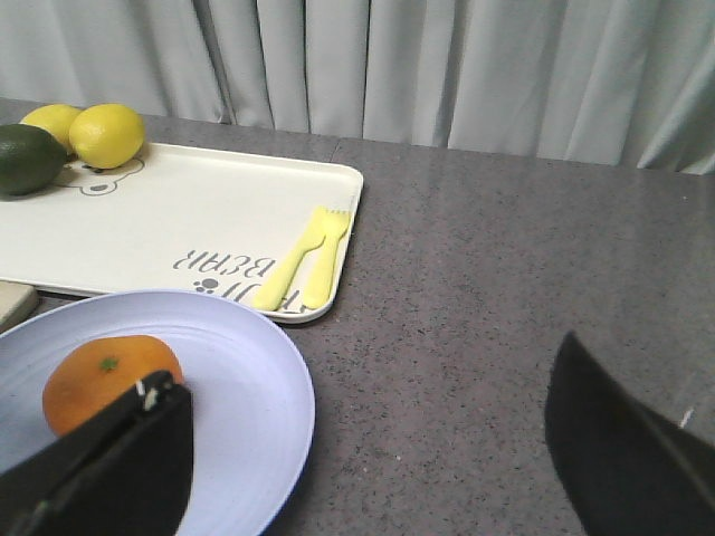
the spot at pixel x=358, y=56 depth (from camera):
0.658 meters
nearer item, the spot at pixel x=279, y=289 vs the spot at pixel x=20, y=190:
the spot at pixel x=279, y=289
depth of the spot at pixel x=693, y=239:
0.567 meters
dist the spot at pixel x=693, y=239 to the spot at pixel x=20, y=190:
0.676 meters
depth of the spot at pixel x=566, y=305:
0.468 meters
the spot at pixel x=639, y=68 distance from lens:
0.625 meters
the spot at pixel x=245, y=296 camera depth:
0.449 meters
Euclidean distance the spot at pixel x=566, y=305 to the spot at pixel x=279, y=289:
0.242 meters
